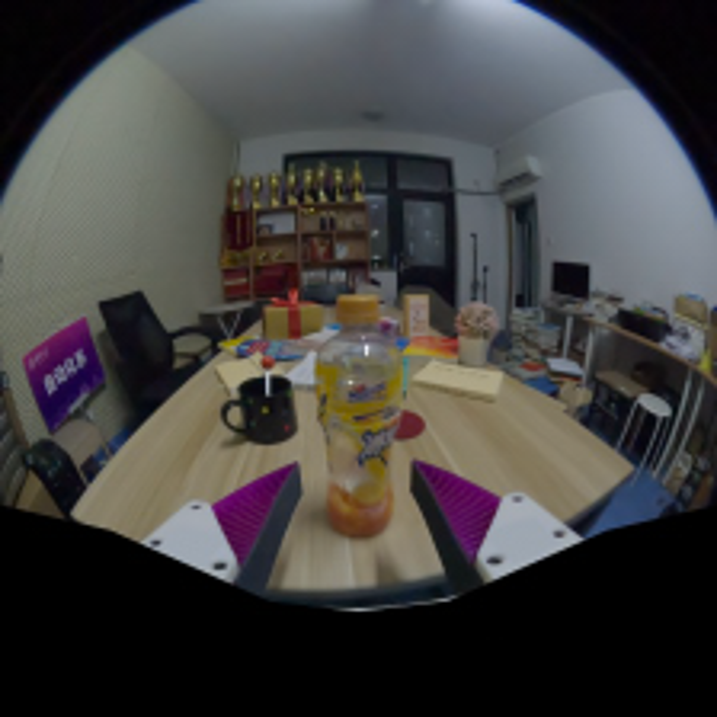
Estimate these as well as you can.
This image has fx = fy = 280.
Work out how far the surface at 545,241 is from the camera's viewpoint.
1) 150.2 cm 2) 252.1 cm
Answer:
2)
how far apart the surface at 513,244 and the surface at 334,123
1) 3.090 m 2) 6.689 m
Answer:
1)
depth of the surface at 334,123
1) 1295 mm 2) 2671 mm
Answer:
2)
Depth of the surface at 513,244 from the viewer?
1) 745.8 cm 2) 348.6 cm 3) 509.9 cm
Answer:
2)
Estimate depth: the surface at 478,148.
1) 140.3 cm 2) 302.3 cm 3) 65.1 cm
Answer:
2)
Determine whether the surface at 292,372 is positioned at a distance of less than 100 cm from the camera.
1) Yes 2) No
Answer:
1)
